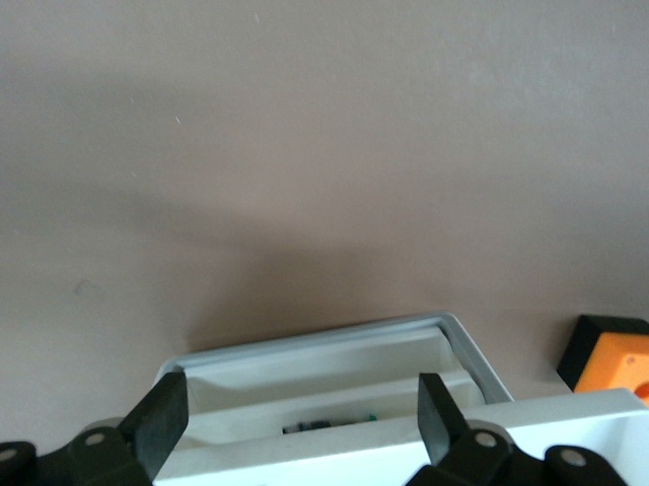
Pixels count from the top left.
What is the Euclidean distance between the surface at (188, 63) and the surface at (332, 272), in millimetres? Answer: 207 mm
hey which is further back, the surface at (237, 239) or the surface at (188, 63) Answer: the surface at (237, 239)
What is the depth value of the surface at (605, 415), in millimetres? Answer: 212 mm
